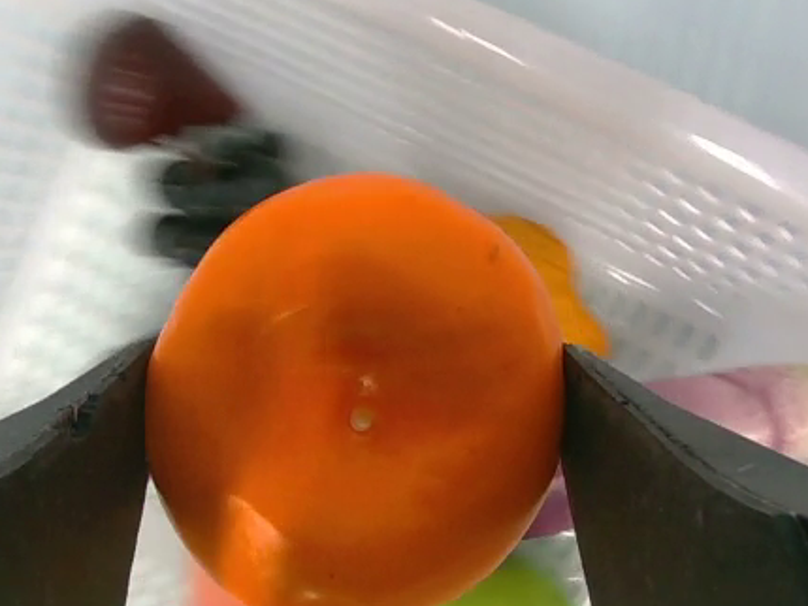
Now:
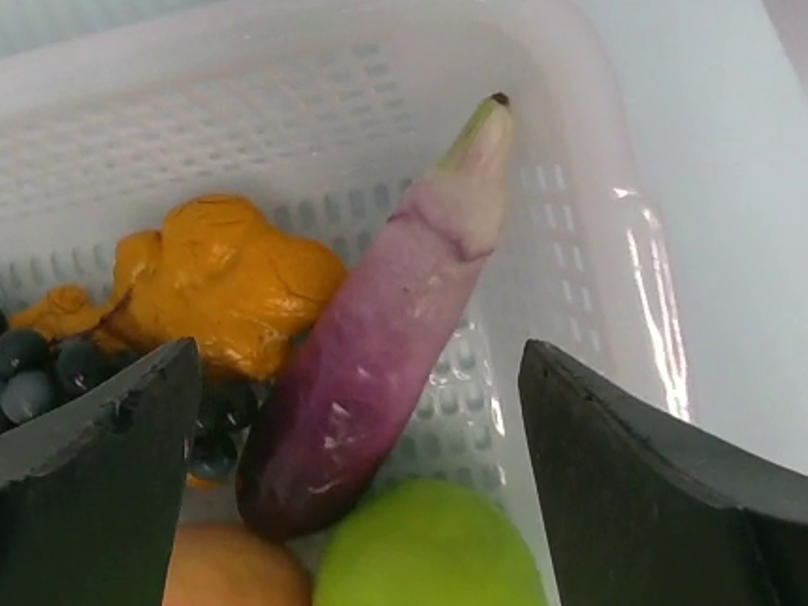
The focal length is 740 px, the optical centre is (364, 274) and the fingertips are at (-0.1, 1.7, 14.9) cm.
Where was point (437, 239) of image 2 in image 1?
[767, 426]
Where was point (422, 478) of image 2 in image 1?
[551, 577]
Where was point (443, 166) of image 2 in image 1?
out of view
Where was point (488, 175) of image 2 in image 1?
out of view
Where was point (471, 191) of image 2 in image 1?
out of view
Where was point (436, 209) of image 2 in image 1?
[788, 407]
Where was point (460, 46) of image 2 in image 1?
out of view
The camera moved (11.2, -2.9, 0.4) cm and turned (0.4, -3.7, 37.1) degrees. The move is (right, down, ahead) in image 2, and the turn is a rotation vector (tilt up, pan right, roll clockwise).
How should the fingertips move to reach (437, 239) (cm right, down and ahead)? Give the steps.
In image 1: (767, 426)
Lens distortion: small
With the camera's turn undone = (767, 426) rotated by (-0.4, 3.7, -37.1) degrees = (841, 137)
Disparity in x = 841 − 437 = 404 px
Pixels from centre = 841 − 364 = 477 px
Depth = (focal length × move right − pixels from centre × move ahead) / disparity = (740 × 11.2 − 477 × 0.4) / 404 = (8288 − 190.8) / 404 = 8097.2 / 404 = 20.0 cm
Right of the camera = (x − centre x) × depth / focal length = (437 − 364) × 20.0 / 740 = 2.0 cm
Down from the camera = (y − centre y) × depth / focal length = (239 − 274) × 20.0 / 740 = -0.9 cm
From the fingertips = (right, down, depth) − fingertips = (2.0, -0.9, 20.0) − (-0.1, 1.7, 14.9) = (2.1, -2.6, 5.1) cm
Between the fingers? no
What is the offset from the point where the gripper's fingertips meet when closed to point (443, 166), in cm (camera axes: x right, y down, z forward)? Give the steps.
In image 1: out of view, so can't triangulate
Estimated depth ≈ 19.5 cm
Right of the camera = (x − centre x) × depth / focal length = (443 − 364) × 19.5 / 740 = 2.1 cm
Down from the camera = (y − centre y) × depth / focal length = (166 − 274) × 19.5 / 740 = -2.8 cm
From the fingertips = (right, down, depth) − fingertips = (2.1, -2.8, 19.5) − (-0.1, 1.7, 14.9) = (2.2, -4.5, 4.6) cm
Between the fingers? no
